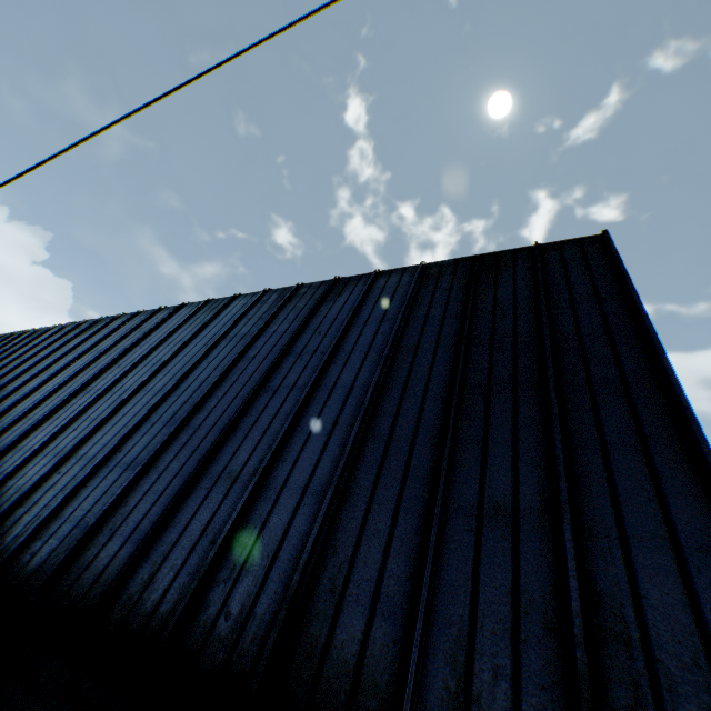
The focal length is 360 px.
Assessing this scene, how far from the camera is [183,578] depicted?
493cm

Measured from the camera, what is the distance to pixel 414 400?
615 cm

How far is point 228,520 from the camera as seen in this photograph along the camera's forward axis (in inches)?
215

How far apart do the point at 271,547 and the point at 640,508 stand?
14.6 feet

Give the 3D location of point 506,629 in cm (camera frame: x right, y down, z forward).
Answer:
(144, 261, 339)

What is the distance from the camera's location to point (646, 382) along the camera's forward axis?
496 centimetres

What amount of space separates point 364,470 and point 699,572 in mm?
3676

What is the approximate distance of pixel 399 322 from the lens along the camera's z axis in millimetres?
8070

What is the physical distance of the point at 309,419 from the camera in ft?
21.9

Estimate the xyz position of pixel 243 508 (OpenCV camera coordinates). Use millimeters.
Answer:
(-1719, 2352, 5473)

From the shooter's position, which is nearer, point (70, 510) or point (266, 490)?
point (266, 490)

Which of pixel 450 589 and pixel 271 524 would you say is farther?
pixel 271 524

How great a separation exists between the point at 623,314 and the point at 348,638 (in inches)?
253

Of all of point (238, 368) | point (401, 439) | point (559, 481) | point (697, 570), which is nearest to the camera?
point (697, 570)

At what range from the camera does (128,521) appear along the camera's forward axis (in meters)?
6.12

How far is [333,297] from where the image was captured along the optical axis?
10.6 m

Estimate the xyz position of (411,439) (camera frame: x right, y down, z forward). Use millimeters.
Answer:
(871, 1302, 5520)

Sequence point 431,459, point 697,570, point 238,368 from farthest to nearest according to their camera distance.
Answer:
point 238,368
point 431,459
point 697,570

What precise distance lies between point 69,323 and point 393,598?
70.8 feet

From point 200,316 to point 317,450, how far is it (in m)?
9.21

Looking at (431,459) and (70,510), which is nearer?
(431,459)

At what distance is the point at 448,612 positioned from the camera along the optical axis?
364 cm

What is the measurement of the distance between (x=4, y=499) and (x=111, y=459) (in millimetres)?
2630
